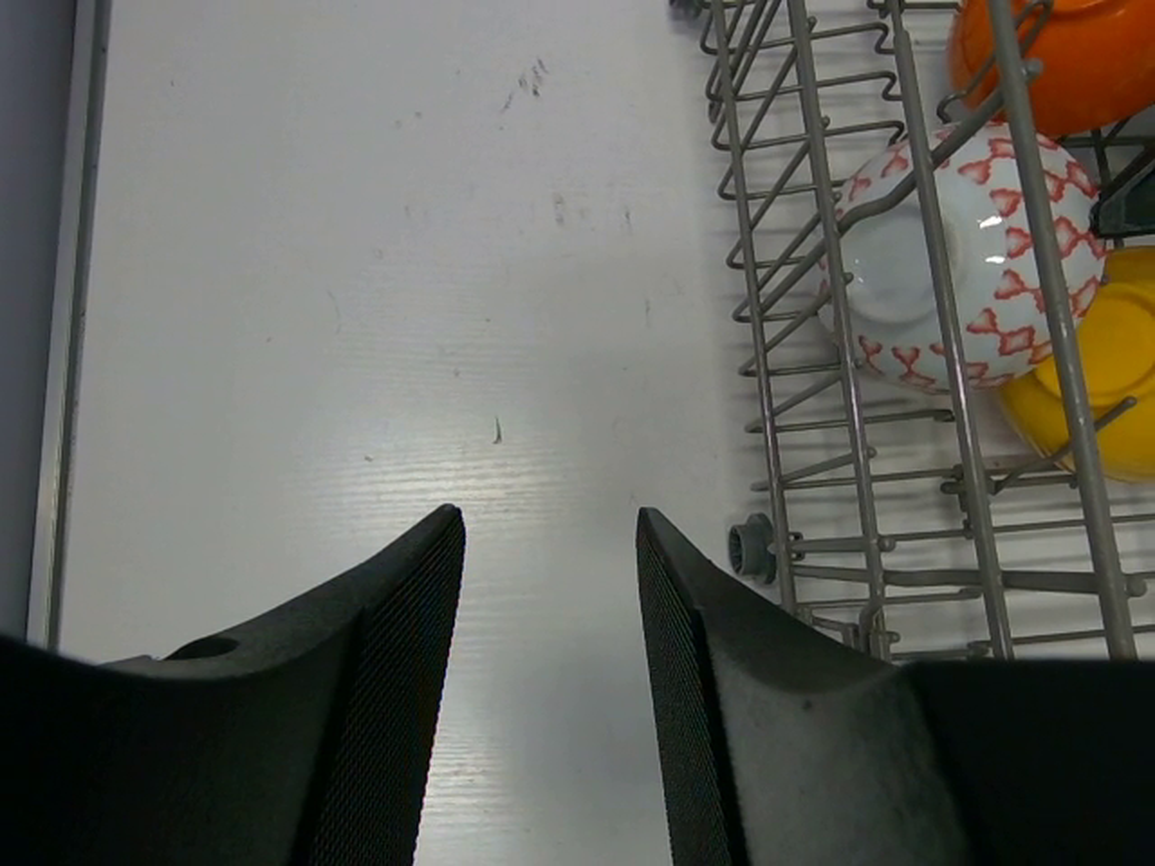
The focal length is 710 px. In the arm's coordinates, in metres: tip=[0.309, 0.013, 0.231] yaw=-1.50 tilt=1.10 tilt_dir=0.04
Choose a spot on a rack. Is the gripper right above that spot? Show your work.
Rack: pixel (863, 459)
Where the gripper would land: (535, 564)
Offset right in the picture ≈ 0.103 m
Offset up in the picture ≈ 0.030 m
Picture right, in the arm's axes = (cos(yaw), sin(yaw)) = (cos(-1.50), sin(-1.50)) = (0.071, -0.997)
Picture up, in the arm's axes = (-sin(yaw), cos(yaw)) = (0.997, 0.071)
Move = offset right × picture right + offset up × picture up = 0.103 × (0.071, -0.997) + 0.030 × (0.997, 0.071) = (0.037, -0.101) m
New position = tip + move = (0.309, 0.013) + (0.037, -0.101) = (0.346, -0.088) m
Length of the move = √(0.037² + (-0.101)²) = 0.108 m
Lined up (within 0.02 m)? 0.108 ≥ 0.02, so no
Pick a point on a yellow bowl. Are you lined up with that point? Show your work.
Yellow bowl: pixel (1116, 334)
Where the gripper would land: (535, 564)
Offset right in the picture ≈ 0.237 m
Offset up in the picture ≈ 0.094 m
Picture right, in the arm's axes = (cos(yaw), sin(yaw)) = (cos(-1.50), sin(-1.50)) = (0.071, -0.997)
Picture up, in the arm's axes = (-sin(yaw), cos(yaw)) = (0.997, 0.071)
Move = offset right × picture right + offset up × picture up = 0.237 × (0.071, -0.997) + 0.094 × (0.997, 0.071) = (0.111, -0.230) m
New position = tip + move = (0.309, 0.013) + (0.111, -0.230) = (0.420, -0.217) m
Length of the move = √(0.111² + (-0.230)²) = 0.255 m
Lined up (within 0.02 m)? 0.255 ≥ 0.02, so no
